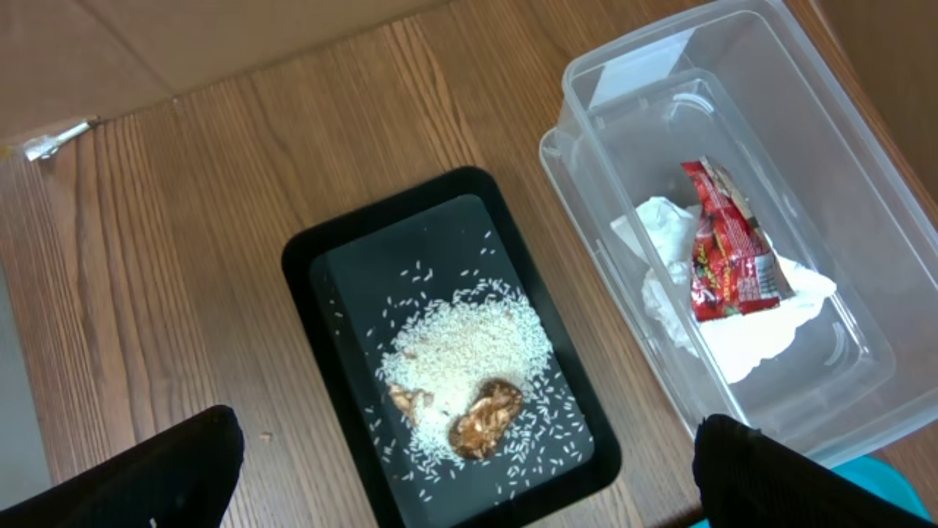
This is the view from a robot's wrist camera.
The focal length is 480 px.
Prompt: How far ahead of the fingertips, along the gripper's axis, is the red wrapper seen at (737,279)?
Response: 24.8 centimetres

Prompt: How far ahead of the fingertips, along the gripper's axis, is the brown food scrap seen at (479,427)?
Response: 21.4 centimetres

Prompt: How far sideways must you move the gripper to be aligned with the red wrapper?
Response: right: 20.3 centimetres

Prompt: Where does the brown food scrap seen at (479,427) sit laterally compared with the fingertips?
Response: right: 0.7 centimetres

